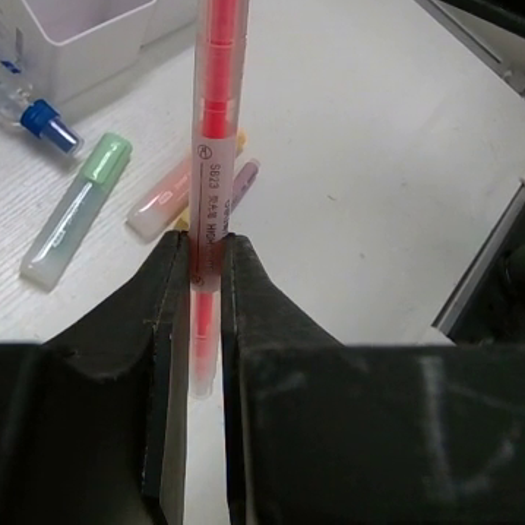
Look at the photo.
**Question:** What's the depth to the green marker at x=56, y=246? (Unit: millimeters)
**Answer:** ~353 mm

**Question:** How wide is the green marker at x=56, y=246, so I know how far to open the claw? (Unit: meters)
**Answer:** ~0.024 m

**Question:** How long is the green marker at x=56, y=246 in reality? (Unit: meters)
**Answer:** ~0.112 m

